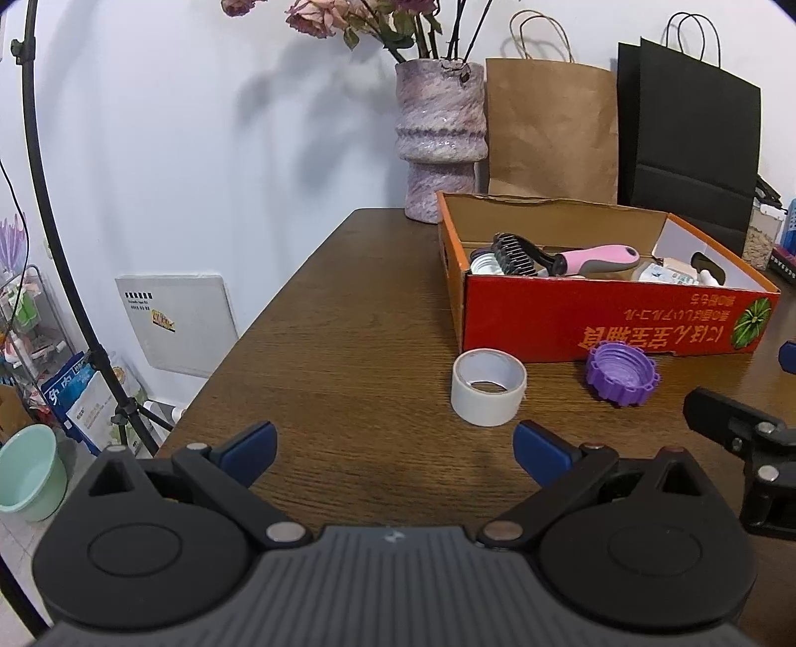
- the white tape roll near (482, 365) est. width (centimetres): 4
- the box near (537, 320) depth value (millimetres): 232
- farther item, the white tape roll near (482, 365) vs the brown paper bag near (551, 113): brown paper bag
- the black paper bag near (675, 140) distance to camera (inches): 15
